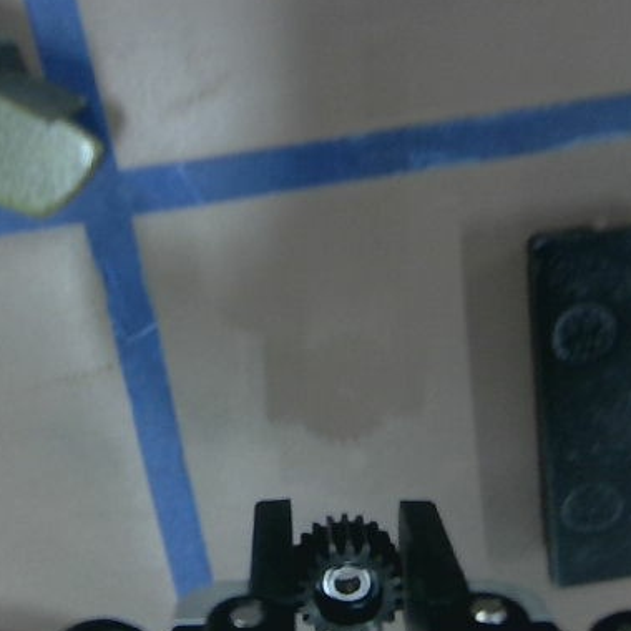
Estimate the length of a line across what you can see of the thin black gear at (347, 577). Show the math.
Physical size ~ 1.6 cm
Edges: (303, 580), (399, 575)
Apparent size = sqrt((399 - 303)**2 + (580 - 575)**2) = 96 px
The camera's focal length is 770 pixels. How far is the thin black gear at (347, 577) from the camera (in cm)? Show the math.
Depth = focal length * physical size / apparent size = 770 * 1.6 / 96 = 12.8 cm
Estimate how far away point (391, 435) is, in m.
0.182
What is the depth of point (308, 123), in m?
0.159
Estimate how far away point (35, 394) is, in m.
0.176
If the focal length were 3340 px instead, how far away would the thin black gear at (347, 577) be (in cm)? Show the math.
Depth = focal length * physical size / apparent size = 3340 * 1.6 / 96 = 55.7 cm
